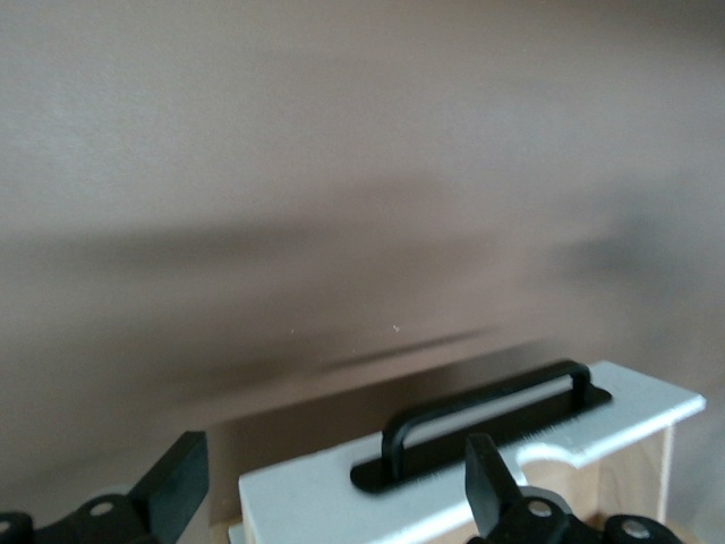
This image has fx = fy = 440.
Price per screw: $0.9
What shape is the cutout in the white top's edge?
A rounded, curved notch.
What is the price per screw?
$0.9
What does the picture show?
A robot gripper's black fingers are near a white-topped wooden object with a black handle, in front of a plain greyish-brown surface.
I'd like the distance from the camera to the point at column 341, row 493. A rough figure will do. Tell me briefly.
Approximately 24 cm.
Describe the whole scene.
A box-like wooden object with a white top and a black handle sits at the lower right. Two black gripper fingers reach in from the bottom edge. Behind them is a plain greyish-brown surface with soft, blurry shadows.
